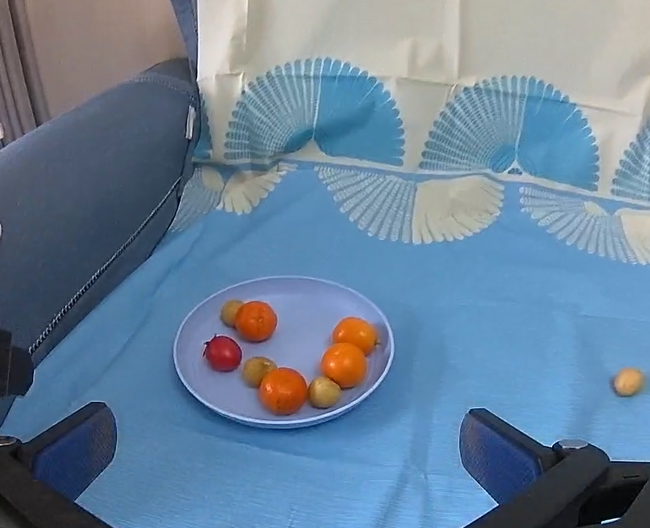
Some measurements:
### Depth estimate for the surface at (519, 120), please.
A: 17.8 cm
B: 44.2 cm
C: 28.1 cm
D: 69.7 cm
D: 69.7 cm

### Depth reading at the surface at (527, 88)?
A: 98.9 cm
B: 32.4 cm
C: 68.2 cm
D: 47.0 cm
C: 68.2 cm

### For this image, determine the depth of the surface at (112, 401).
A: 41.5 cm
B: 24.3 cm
A: 41.5 cm

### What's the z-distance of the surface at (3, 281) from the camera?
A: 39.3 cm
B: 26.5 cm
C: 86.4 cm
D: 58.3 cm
A: 39.3 cm

